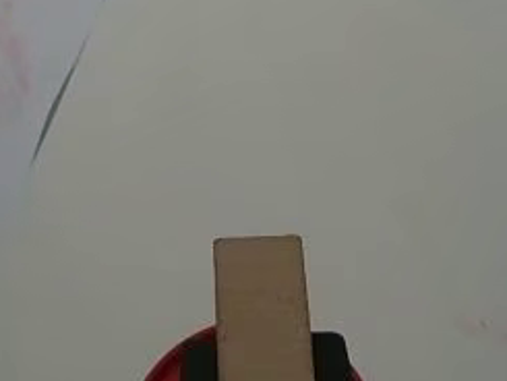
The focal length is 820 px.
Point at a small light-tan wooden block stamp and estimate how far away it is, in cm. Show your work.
Pixel: (265, 346)
Edges: (217, 370), (312, 365)
Span in the image = sqrt((312 - 217)^2 + (370 - 365)^2) = 95 px
True span: about 1.8 cm
Distance = focal length * true span / span in the image = 820 * 1.8 / 95 = 15.5 cm
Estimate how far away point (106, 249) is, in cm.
25.3
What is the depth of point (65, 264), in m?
0.252
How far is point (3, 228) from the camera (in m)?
0.260
